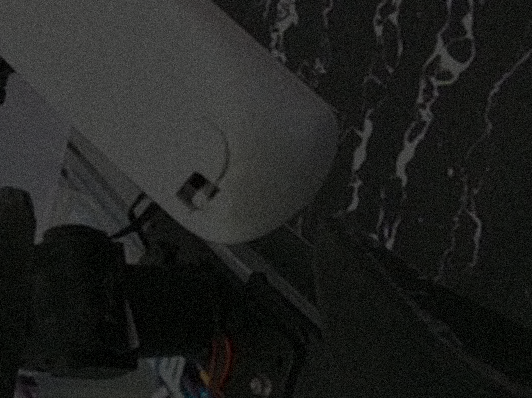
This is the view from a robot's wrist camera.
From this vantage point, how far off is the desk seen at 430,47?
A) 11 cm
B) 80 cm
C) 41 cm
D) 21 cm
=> C
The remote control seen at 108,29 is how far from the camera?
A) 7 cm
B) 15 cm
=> B
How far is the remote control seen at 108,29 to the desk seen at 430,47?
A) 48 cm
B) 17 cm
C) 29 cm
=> C
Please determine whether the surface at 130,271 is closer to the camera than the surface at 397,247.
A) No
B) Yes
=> A
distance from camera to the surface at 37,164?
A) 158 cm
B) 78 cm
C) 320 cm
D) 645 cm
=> B
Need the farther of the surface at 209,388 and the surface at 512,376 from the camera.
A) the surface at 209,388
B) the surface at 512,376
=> A
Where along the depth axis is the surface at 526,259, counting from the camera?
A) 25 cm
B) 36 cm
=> B
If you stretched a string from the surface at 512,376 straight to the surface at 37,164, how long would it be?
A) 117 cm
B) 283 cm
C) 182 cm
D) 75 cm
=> D
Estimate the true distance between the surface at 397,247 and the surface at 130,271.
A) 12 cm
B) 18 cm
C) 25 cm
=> B
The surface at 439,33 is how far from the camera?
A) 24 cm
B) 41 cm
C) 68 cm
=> B
